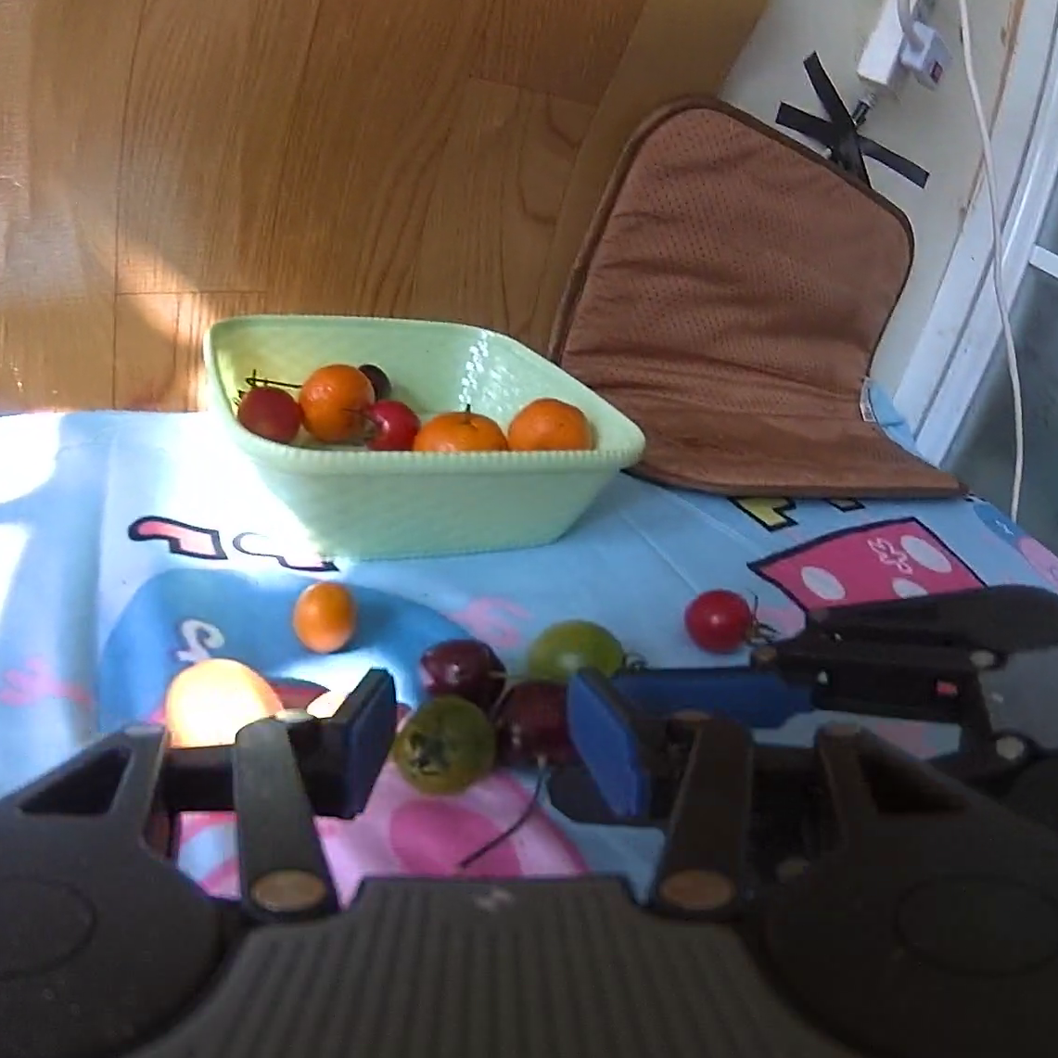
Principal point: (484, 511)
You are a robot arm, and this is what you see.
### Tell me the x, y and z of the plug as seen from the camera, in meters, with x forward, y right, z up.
[0.350, 0.325, 0.353]

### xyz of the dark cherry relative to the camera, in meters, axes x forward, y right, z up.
[0.189, 0.011, -0.053]

